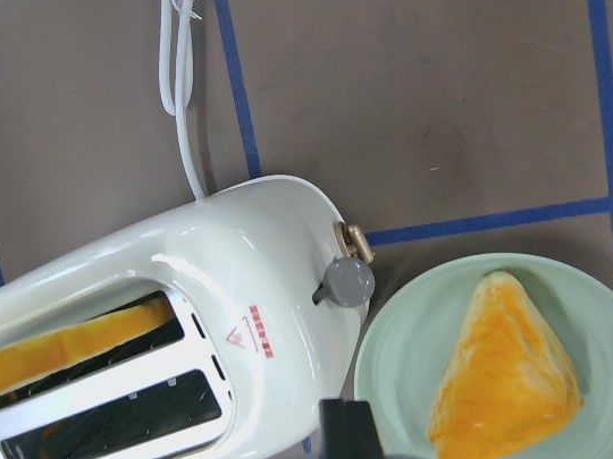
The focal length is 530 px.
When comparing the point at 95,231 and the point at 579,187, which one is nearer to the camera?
the point at 579,187

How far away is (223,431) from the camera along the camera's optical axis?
0.818 ft

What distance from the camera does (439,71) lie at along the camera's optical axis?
35.2cm

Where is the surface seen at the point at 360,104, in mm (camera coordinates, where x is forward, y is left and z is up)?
(366, -37, 86)

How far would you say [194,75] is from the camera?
0.39m

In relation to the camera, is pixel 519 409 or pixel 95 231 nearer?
pixel 519 409

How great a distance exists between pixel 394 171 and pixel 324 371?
17.7 cm

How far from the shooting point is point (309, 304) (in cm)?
23.5

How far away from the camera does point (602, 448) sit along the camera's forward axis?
360 mm

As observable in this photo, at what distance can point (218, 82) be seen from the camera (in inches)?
15.07

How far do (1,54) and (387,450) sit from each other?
422mm

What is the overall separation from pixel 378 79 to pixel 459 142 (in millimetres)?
69

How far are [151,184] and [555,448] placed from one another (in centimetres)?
35.4

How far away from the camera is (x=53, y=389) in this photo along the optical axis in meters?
0.27

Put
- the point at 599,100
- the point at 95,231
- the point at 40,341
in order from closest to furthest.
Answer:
the point at 40,341 → the point at 599,100 → the point at 95,231

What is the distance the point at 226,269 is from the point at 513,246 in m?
0.22

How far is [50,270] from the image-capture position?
0.25m

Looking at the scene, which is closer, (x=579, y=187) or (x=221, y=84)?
(x=579, y=187)

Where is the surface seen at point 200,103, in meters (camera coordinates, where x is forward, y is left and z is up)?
(0.388, 0.077, 0.092)

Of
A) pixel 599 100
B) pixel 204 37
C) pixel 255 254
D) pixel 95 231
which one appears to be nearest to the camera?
pixel 255 254

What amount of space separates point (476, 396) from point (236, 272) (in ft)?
0.64

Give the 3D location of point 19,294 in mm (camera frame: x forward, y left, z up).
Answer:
(254, 138, -31)

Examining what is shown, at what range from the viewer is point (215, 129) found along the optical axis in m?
0.39
